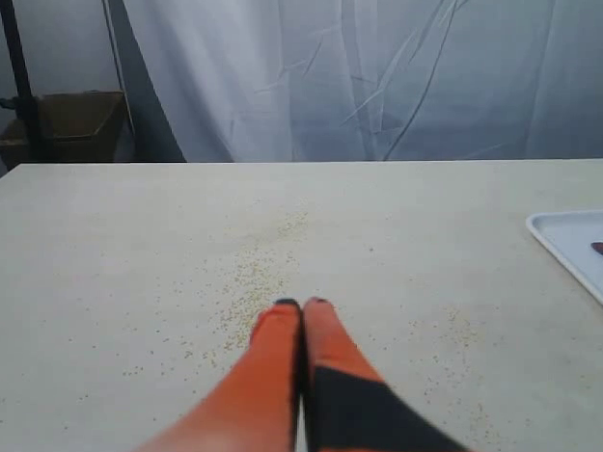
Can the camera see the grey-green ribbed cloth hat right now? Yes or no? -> no
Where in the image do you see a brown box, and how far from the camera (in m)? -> x=73, y=126, 0.844 meters
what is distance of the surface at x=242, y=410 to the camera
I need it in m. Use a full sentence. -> The range from the camera to the surface at x=242, y=410 is 0.071 meters.
